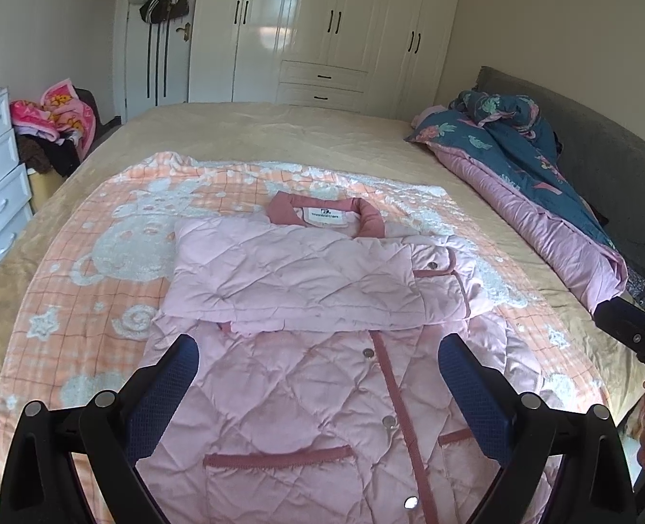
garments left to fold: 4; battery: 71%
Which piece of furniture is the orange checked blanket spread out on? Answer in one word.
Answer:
Bed
what depth is the darker pink collar at pixel (370,219) at
Answer:
roughly 57.5 centimetres
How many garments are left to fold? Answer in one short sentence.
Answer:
There are 4 garments left to fold.
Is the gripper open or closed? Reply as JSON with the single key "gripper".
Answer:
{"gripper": "open"}
What's the difference between how far the surface at (448,40) is and how far the surface at (231,31) is from the camera?
Answer:
roughly 32.6 centimetres
Which is farther from the spot the photo was taken from, the surface at (446,474) or the surface at (238,256)?
Answer:
the surface at (238,256)
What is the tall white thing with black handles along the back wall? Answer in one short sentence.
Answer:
It is a wardrobe with cupboard doors and drawers.
